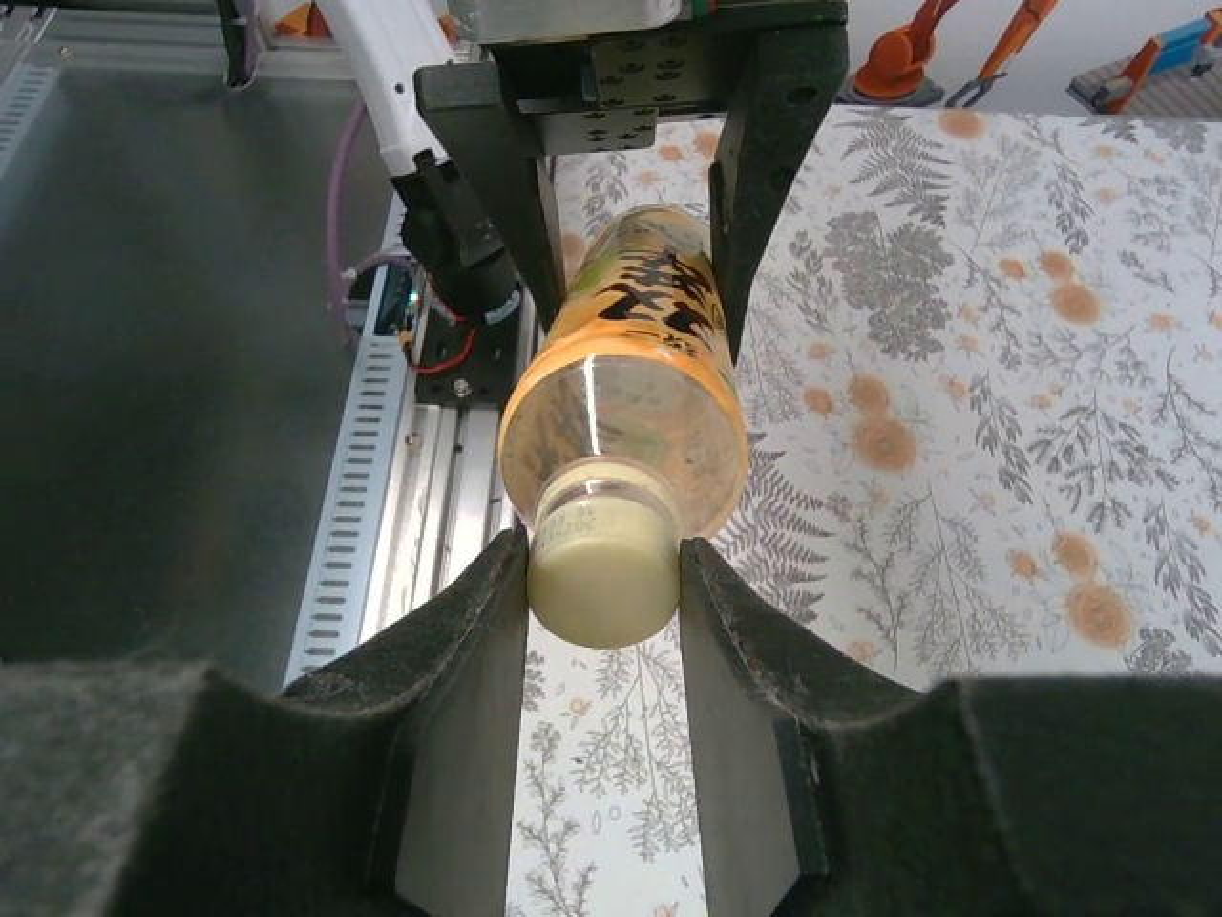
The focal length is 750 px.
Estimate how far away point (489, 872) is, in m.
0.101
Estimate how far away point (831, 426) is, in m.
0.543
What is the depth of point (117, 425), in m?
0.534
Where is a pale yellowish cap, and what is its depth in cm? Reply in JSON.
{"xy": [604, 553], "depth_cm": 13.6}
